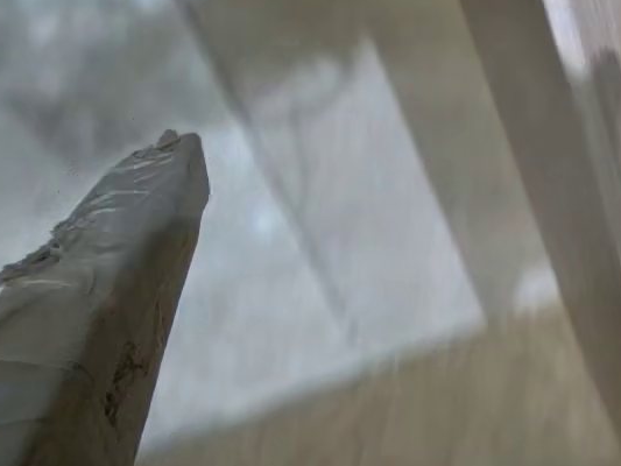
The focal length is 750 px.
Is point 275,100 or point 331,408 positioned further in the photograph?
point 331,408

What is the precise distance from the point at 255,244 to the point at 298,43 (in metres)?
0.185

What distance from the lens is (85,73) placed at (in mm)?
628

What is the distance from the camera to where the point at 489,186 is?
658mm

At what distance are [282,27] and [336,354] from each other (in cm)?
31.8

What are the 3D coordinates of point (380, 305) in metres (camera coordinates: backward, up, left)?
(-0.714, -0.068, -0.068)

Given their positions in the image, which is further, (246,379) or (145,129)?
(246,379)

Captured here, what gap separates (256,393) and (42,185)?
285 millimetres

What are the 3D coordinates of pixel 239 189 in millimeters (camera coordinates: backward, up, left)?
(-664, 38, 58)

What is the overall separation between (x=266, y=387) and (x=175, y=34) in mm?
360

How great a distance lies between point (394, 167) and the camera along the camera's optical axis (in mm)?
650

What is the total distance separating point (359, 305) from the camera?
2.344 ft

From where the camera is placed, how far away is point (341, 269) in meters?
0.697

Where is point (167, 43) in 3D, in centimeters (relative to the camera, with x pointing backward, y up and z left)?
(-61.1, 15.0, 11.0)

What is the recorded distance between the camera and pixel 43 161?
0.678m

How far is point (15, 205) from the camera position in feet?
2.302

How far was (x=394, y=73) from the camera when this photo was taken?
0.614 m

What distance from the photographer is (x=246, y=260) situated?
69.6 cm

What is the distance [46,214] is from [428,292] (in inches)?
13.72

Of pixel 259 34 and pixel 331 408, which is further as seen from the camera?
pixel 331 408
